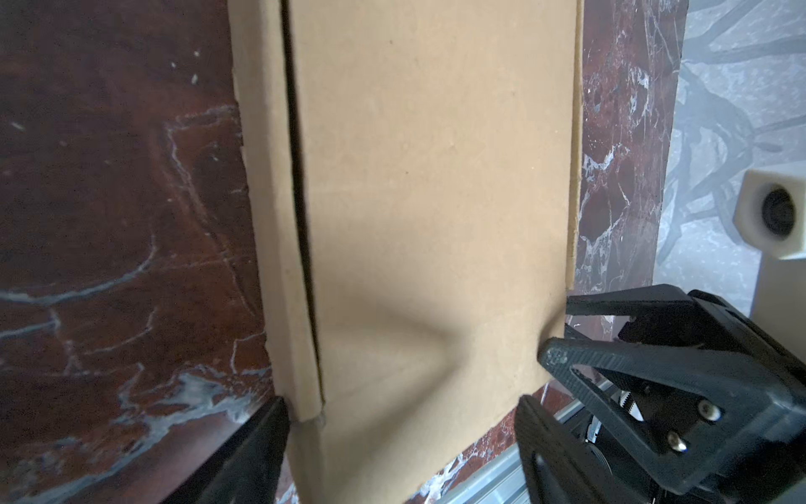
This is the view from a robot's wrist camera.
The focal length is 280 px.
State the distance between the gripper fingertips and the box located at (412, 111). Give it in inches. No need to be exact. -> My estimate: 4 in.
